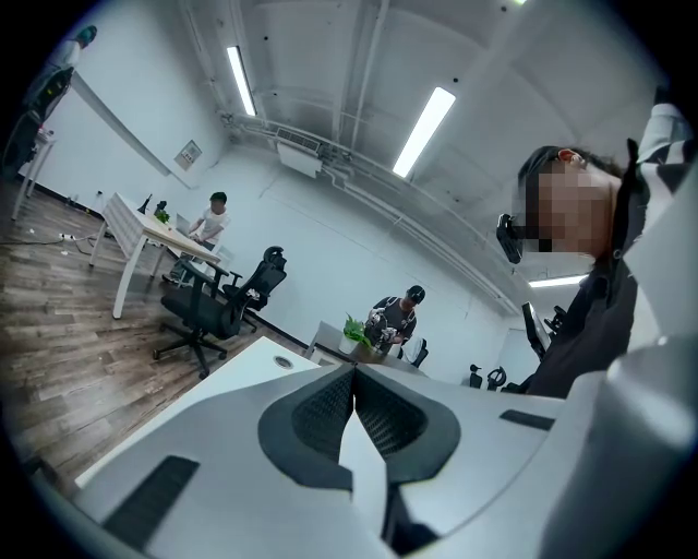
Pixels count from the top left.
How far does the camera sit from the point at [445, 191]? Tell me briefly.

The depth of the point at [445, 191] is 2.77 meters.

How far from the point at [359, 286] is the point at [375, 264]? Answer in a sentence.

The point at [359, 286] lies at a distance from the point at [375, 264] of about 0.54 meters.

Is the point at [375, 264] at less than 1.4 meters from the camera? Yes or no?

No

For this image, determine the depth of the point at [265, 171]. Answer in a sentence.

Looking through the camera, the point at [265, 171] is about 3.09 meters away.

Depth reading at the point at [299, 171]? Tell me briefly.

The camera depth at the point at [299, 171] is 3.20 meters.

